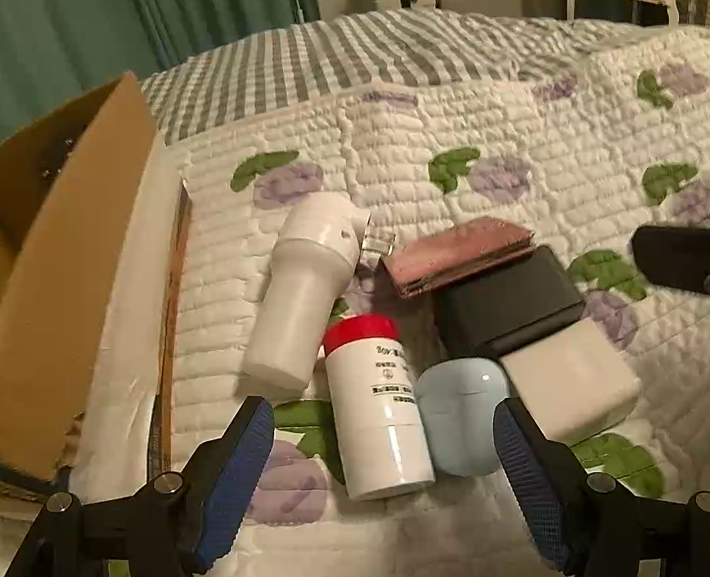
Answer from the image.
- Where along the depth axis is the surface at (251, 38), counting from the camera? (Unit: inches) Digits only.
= 17.4
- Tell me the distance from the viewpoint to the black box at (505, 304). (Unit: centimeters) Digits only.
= 16.6
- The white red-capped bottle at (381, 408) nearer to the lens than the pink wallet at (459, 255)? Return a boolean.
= True
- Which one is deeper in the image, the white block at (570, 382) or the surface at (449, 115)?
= surface at (449, 115)
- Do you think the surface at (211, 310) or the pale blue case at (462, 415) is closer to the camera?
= pale blue case at (462, 415)
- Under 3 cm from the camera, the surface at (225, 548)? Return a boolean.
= False
